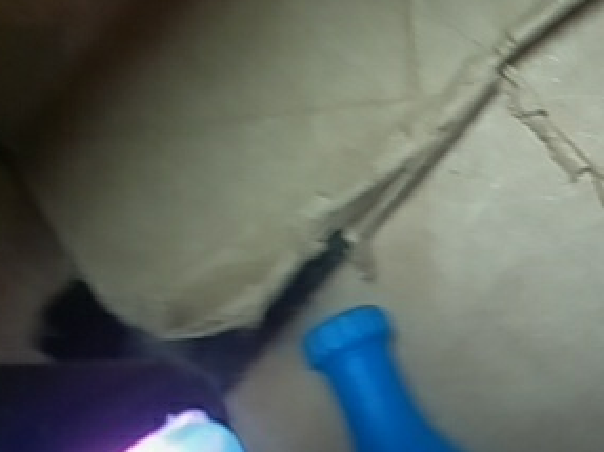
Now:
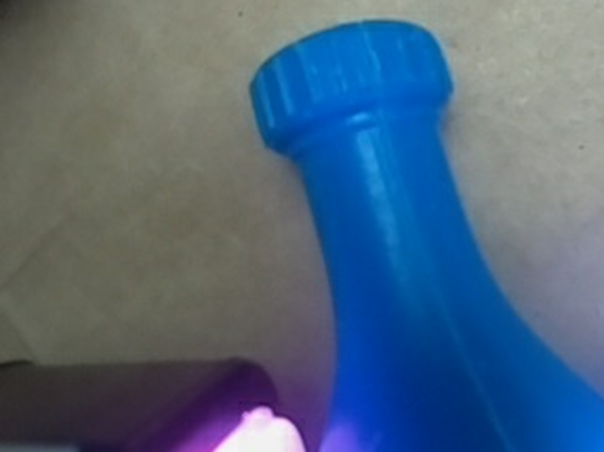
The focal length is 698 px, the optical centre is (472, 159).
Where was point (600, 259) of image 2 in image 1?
[600, 405]
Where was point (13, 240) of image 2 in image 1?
out of view
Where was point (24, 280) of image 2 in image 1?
out of view
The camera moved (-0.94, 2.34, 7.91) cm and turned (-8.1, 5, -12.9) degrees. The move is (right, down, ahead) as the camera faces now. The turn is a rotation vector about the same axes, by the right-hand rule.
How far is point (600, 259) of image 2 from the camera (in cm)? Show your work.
In image 1: (600, 405)
Lens distortion: small
Corrected for the turn = (600, 405) rotated by (8.1, -5, 12.9) degrees = (490, 312)
Shift in x = 490 - 600 = -110 px
Pixels from centre = 490 - 472 = 18 px
Depth = (focal length * move right - pixels from centre * move ahead) / shift = (698 * (-0.94) - 18 * 7.91) / (-110) = (-656.12 - 142.38) / (-110) = -798.5 / (-110) = 7.3 cm
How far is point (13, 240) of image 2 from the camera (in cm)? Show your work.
In image 1: out of view, so can't triangulate
Depth by eye: about 7.5 cm
